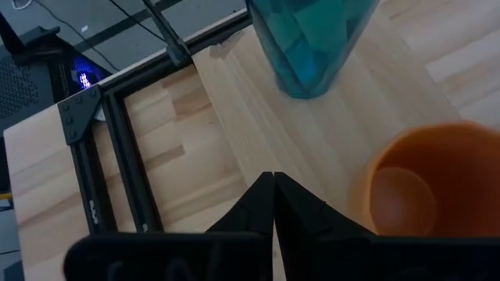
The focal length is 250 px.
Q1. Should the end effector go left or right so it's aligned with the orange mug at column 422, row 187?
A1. right

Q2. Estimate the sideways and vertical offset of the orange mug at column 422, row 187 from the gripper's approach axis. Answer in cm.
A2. right 13.2 centimeters; down 5.2 centimeters

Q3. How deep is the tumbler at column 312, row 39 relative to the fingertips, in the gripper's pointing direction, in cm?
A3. 5.5 centimeters

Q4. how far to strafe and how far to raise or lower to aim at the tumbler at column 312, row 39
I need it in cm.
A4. right 2.4 centimeters; up 6.2 centimeters

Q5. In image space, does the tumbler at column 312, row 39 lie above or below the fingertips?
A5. above

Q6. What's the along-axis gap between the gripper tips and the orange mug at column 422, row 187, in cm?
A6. 8.8 centimeters

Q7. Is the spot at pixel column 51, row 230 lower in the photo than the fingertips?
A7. yes

